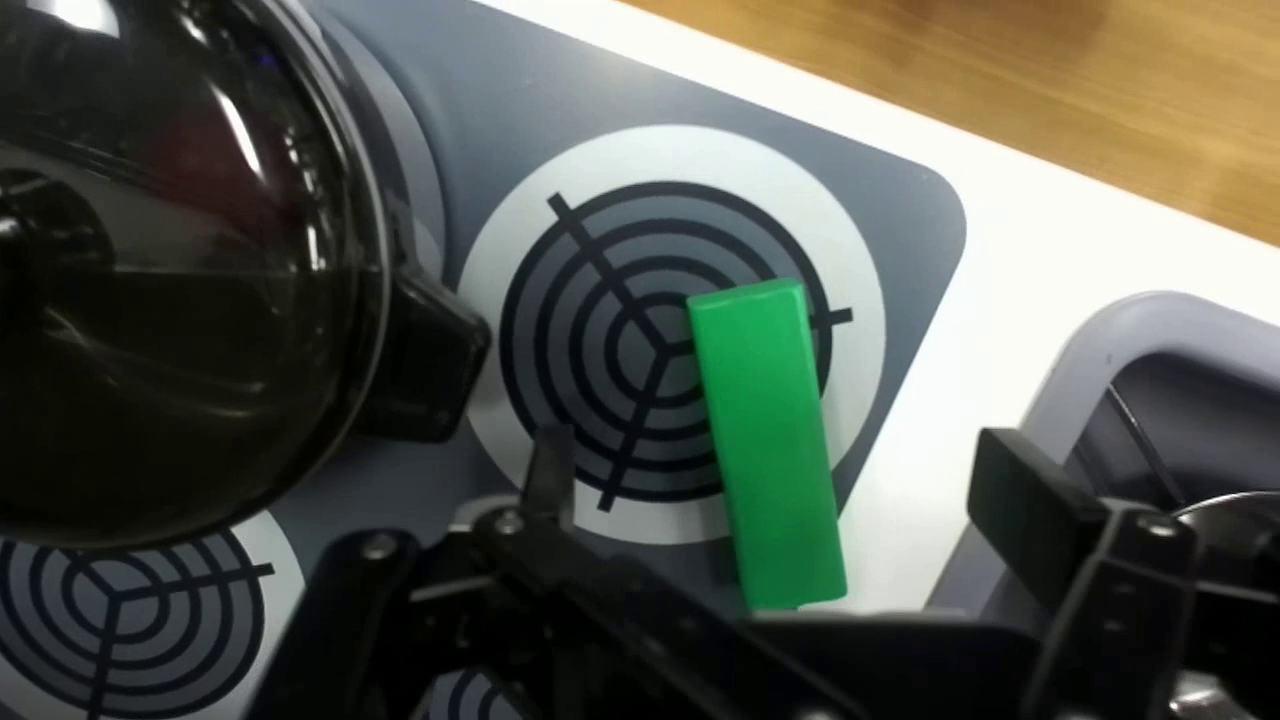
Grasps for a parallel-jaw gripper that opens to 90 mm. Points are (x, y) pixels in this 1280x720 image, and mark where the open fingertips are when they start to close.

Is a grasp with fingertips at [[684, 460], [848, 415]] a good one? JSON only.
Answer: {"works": true}

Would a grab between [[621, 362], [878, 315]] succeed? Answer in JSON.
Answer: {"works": true}

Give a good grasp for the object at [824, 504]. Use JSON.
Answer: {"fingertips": [[675, 455], [858, 423]]}

